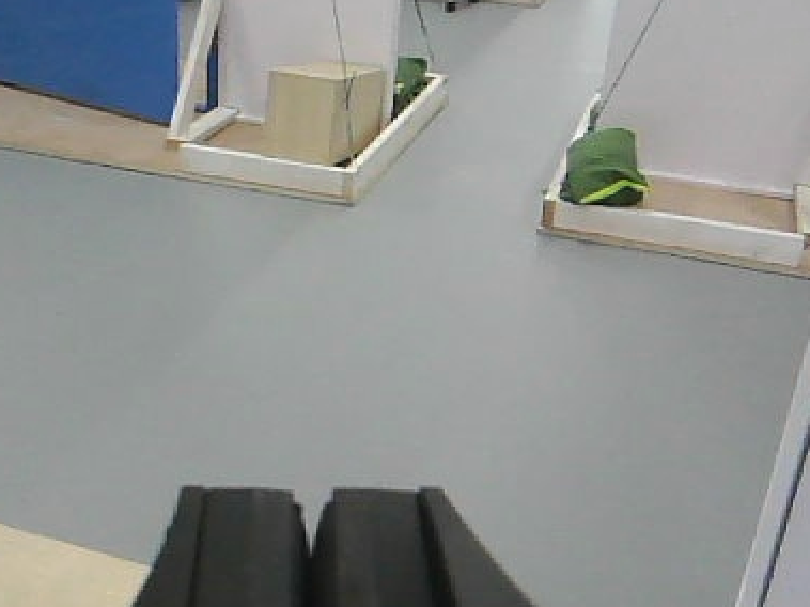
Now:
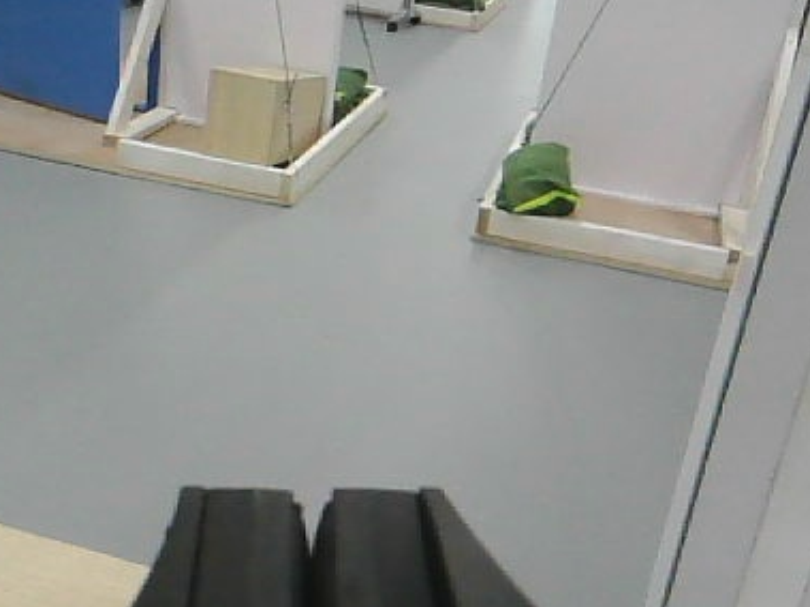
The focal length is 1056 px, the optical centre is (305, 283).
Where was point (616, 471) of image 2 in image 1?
[690, 476]
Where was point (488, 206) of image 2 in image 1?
[553, 198]
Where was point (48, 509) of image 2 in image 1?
[124, 530]
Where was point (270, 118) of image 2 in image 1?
[329, 117]
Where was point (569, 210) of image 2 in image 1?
[637, 199]
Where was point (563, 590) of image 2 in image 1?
[637, 605]
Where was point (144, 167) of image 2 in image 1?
[207, 171]
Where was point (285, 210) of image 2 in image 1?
[348, 209]
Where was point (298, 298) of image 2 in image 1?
[362, 302]
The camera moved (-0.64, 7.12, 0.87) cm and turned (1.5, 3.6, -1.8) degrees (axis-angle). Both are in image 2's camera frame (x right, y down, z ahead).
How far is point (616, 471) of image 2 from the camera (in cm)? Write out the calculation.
Same point in image 1: (690, 476)
Lens distortion: small
Corrected for the turn = (690, 476) rotated by (-1.5, -3.6, 1.8) degrees = (612, 511)
Parallax in y = 511 - 471 = 40 px
Pixels from centre = 511 - 283 = 228 px
Depth = (focal length × move down - pixels from centre × move ahead) / parallax = (1056 × 7.12 - 228 × 0.87) / 40 = (7518.72 - 198.36) / 40 = 7320.36 / 40 = 183.0 cm
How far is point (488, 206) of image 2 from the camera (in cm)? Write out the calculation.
Same point in image 1: (553, 198)
Lens distortion: small
Corrected for the turn = (553, 198) rotated by (-1.5, -3.6, 1.8) degrees = (486, 233)
Parallax in y = 233 - 206 = 27 px
Pixels from centre = 233 - 283 = -50 px
Depth = (focal length × move down - pixels from centre × move ahead) / parallax = (1056 × 7.12 - (-50) × 0.87) / 27 = (7518.72 - (-43.5)) / 27 = 7562.22 / 27 = 280.1 cm
